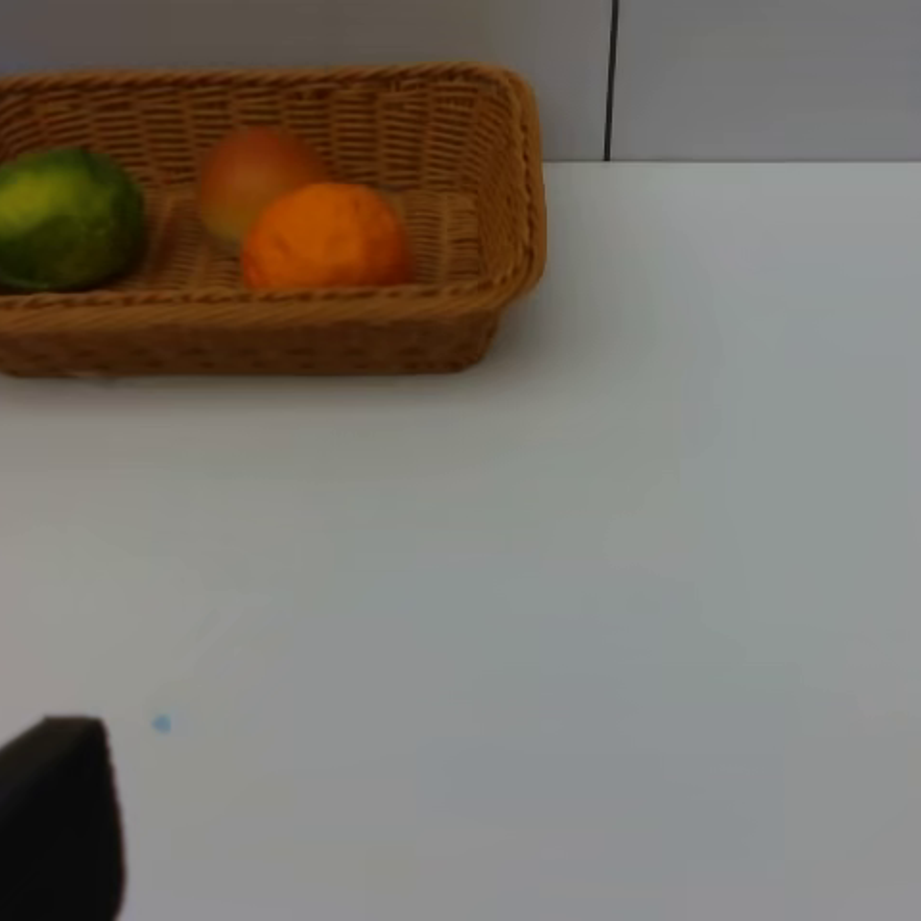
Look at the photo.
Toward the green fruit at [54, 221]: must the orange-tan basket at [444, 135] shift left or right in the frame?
left

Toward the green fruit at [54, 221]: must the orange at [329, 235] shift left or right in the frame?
left

